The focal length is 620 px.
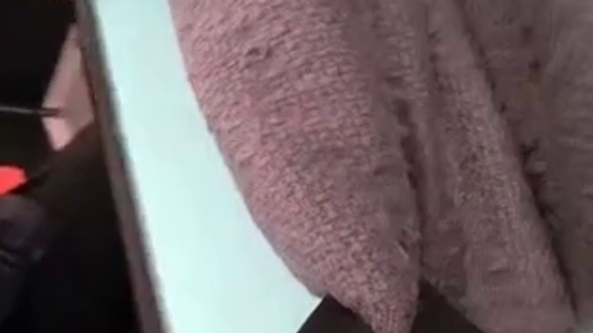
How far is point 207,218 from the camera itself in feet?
0.645

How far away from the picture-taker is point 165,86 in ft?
0.719

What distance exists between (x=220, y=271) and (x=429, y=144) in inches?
4.03

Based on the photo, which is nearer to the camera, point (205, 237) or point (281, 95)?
point (281, 95)

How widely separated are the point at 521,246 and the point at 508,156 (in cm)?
1.7

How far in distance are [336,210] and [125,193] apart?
0.531ft

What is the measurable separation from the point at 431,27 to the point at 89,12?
0.196 meters

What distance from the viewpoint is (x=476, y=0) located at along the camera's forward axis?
0.415 ft

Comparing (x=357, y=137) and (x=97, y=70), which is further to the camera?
(x=97, y=70)

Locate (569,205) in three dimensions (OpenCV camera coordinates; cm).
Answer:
(5.3, 0.8, 11.7)

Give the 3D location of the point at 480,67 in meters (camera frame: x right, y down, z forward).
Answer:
(0.035, -0.019, 0.116)

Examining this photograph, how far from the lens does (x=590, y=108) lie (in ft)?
0.378

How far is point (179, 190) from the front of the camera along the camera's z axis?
8.27 inches

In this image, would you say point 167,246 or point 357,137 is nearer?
point 357,137

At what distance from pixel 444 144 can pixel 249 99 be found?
0.036 m

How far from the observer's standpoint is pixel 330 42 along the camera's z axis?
10.2cm

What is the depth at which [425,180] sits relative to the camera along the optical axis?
0.345ft

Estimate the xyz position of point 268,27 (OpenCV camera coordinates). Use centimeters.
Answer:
(-0.5, -2.3, 10.4)

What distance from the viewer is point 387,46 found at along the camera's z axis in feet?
0.353

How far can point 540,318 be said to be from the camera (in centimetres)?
11.2
